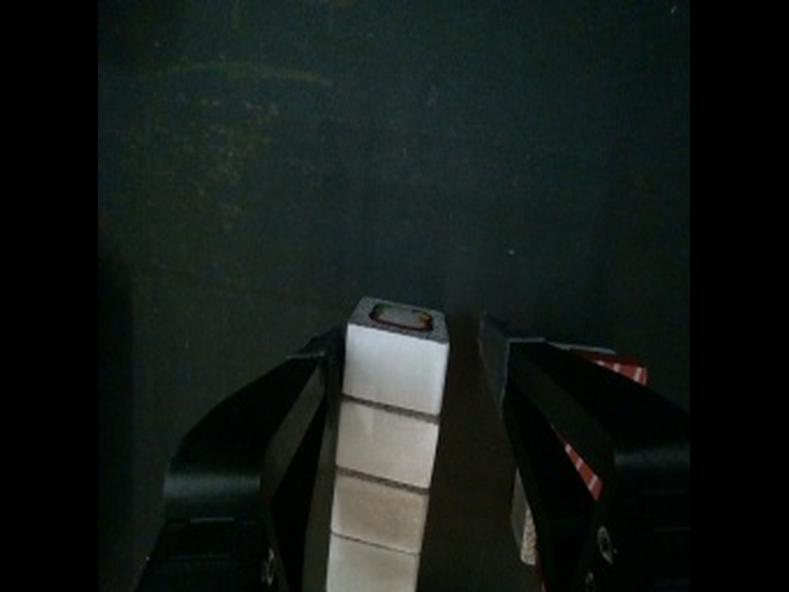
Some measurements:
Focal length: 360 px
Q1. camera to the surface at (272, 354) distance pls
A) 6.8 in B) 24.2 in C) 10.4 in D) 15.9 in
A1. A

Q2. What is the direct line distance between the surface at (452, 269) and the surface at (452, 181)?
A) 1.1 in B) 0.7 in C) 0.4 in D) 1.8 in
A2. A

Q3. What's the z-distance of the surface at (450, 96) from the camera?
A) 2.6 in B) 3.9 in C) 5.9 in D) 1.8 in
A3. C

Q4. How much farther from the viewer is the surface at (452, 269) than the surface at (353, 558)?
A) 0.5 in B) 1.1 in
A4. B

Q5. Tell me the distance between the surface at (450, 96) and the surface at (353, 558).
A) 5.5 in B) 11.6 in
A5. A

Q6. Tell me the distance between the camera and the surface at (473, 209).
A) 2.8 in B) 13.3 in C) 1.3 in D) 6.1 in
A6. D

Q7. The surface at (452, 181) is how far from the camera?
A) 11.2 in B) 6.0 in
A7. B

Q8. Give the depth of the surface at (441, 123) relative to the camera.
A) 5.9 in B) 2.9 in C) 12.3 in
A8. A

